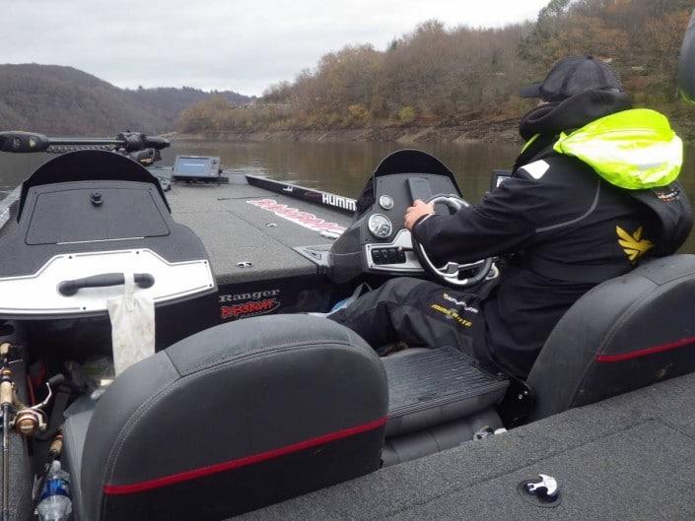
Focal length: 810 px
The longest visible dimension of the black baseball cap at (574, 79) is 0.8 ft.
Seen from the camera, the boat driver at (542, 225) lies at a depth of 6.1 ft.
